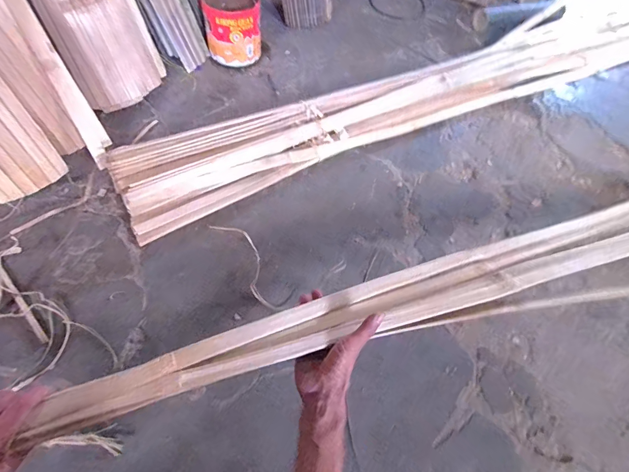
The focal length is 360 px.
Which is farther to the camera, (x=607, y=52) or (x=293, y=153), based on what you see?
(x=607, y=52)

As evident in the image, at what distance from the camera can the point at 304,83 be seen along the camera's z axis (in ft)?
3.194

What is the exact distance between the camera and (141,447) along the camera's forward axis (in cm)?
55.0

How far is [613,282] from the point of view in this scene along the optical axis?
71.7 centimetres

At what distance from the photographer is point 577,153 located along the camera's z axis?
0.966 metres

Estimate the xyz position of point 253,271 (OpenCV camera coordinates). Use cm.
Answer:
(-11.6, 6.5, 68.5)

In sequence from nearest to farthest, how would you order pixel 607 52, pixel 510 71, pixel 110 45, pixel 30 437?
pixel 30 437 → pixel 110 45 → pixel 510 71 → pixel 607 52

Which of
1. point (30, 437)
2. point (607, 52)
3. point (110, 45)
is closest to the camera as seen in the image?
point (30, 437)

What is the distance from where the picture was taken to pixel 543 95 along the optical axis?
1041 mm

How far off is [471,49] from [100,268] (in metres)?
1.212

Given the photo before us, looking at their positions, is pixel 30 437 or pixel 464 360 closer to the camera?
pixel 30 437

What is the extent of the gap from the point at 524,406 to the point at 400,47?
100.5cm

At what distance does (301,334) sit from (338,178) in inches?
17.39

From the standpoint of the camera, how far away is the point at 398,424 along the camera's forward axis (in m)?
0.594

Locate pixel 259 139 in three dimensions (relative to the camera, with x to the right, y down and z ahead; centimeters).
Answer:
(-12.3, -21.7, 78.2)

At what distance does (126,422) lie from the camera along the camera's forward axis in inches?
21.84

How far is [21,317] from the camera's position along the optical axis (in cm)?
60.5

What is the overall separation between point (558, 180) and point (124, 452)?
3.503ft

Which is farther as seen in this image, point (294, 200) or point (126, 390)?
point (294, 200)

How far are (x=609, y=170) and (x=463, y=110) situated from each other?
41.7 centimetres

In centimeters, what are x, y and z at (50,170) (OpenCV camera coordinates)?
(-50.9, -12.8, 68.4)

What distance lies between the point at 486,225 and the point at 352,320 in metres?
0.473

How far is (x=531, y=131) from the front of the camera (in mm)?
976
